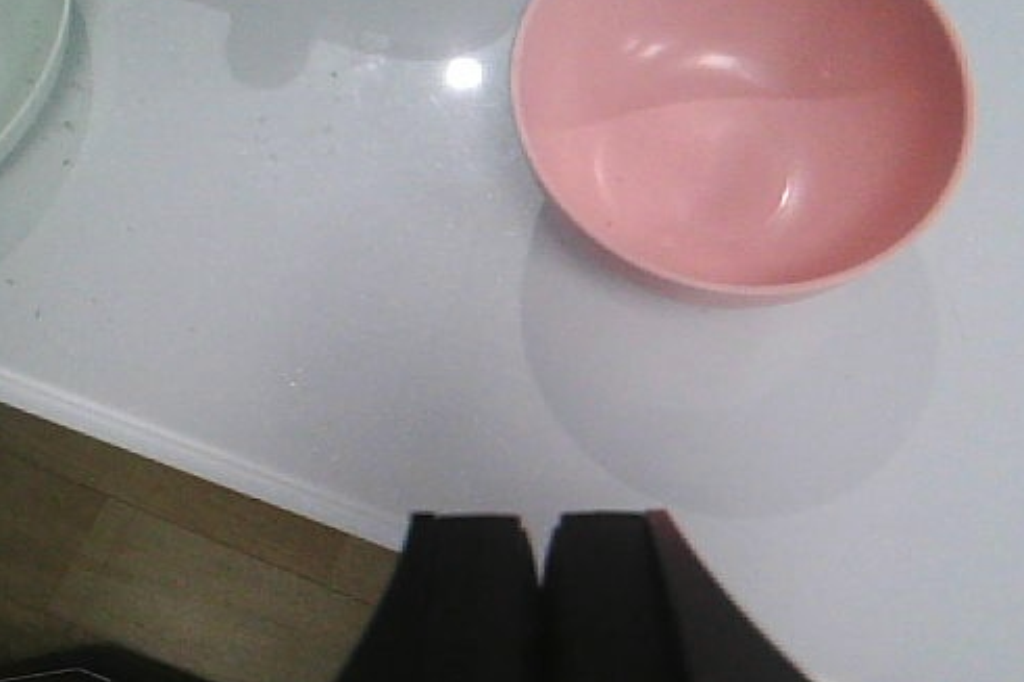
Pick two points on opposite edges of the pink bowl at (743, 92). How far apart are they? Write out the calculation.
True span ≈ 13.1 cm
Edges: (520, 35), (962, 156)
Span in the image = sqrt((962 - 520)^2 + (156 - 35)^2) = 458 px
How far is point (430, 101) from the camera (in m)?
0.36
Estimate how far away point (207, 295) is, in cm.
33.6
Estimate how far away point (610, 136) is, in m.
0.34
